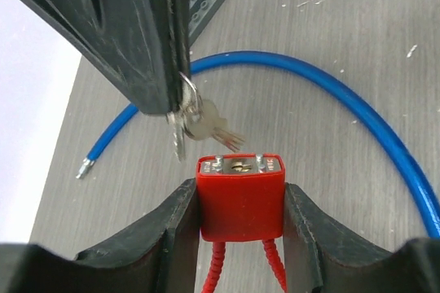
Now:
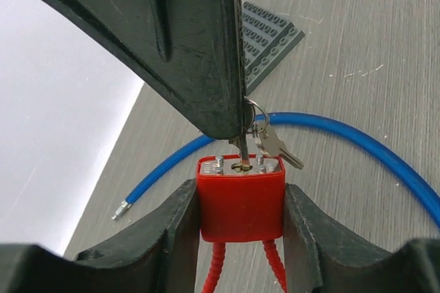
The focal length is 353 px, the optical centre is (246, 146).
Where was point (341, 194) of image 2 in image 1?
[299, 136]
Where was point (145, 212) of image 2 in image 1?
[109, 169]
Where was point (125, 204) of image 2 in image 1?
[87, 162]
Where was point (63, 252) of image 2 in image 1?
[34, 215]
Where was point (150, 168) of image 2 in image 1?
[108, 121]
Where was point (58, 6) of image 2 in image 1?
moved
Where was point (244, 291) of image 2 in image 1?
hidden
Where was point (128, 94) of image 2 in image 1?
hidden
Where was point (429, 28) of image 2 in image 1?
out of view
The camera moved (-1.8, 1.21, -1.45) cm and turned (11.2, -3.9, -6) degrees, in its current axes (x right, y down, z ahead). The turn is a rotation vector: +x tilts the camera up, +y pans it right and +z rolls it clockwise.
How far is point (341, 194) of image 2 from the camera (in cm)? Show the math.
Same point in image 1: (299, 136)
Lens distortion: small
Without the rotation = (299, 136) rotated by (-11.2, 3.9, 6) degrees = (322, 213)
Shift in x = 322 - 341 = -19 px
Pixels from centre = 322 - 246 = 76 px
Depth = (focal length · move right - pixels from centre · move ahead) / shift = (353 · (-1.8) - 76 · (-1.45)) / (-19) = (-635.4 - (-110.2)) / (-19) = -525.2 / (-19) = 27.6 cm
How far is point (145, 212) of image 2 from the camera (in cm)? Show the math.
Same point in image 1: (109, 169)
Lens distortion: small
Without the rotation = (109, 169) rotated by (-11.2, 3.9, 6) degrees = (127, 225)
Shift in x = 127 - 145 = -18 px
Pixels from centre = 127 - 246 = -119 px
Depth = (focal length · move right - pixels from centre · move ahead) / shift = (353 · (-1.8) - (-119) · (-1.45)) / (-18) = (-635.4 - 172.55) / (-18) = -807.95 / (-18) = 44.9 cm
